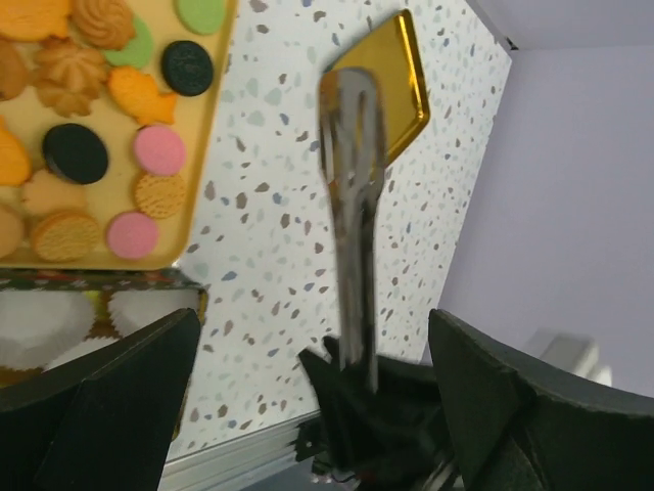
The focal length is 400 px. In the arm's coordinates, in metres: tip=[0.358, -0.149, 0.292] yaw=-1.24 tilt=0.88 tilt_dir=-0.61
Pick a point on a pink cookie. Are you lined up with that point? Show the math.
Pink cookie: pixel (159, 148)
Going straight down, the gripper lands at: (89, 191)
Gap right in the picture ≈ 0.059 m
Gap up in the picture ≈ 0.031 m
Picture right, in the arm's axes = (cos(yaw), sin(yaw)) = (cos(-1.24), sin(-1.24)) = (0.325, -0.946)
Picture up, in the arm's axes = (-sin(yaw), cos(yaw)) = (0.946, 0.325)
Move = gap right · picture right + gap up · picture up = 0.059 · (0.325, -0.946) + 0.031 · (0.946, 0.325) = (0.049, -0.046) m
New position = tip + move = (0.358, -0.149) + (0.049, -0.046) = (0.407, -0.195) m
Length of the move = √(0.049² + (-0.046)²) = 0.067 m
Lined up (within 0.02 m)? 0.067 ≥ 0.02, so no
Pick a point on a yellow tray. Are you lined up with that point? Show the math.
Yellow tray: pixel (28, 120)
Going straight down, the gripper lands at: (89, 191)
Gap right in the picture ≈ -0.030 m
Gap up in the picture ≈ 0.059 m
Picture right, in the arm's axes = (cos(yaw), sin(yaw)) = (cos(-1.24), sin(-1.24)) = (0.325, -0.946)
Picture up, in the arm's axes = (-sin(yaw), cos(yaw)) = (0.946, 0.325)
Move = gap right · picture right + gap up · picture up = -0.030 · (0.325, -0.946) + 0.059 · (0.946, 0.325) = (0.046, 0.048) m
New position = tip + move = (0.358, -0.149) + (0.046, 0.048) = (0.404, -0.101) m
Length of the move = √(0.046² + 0.048²) = 0.066 m
Lined up (within 0.02 m)? 0.066 ≥ 0.02, so no
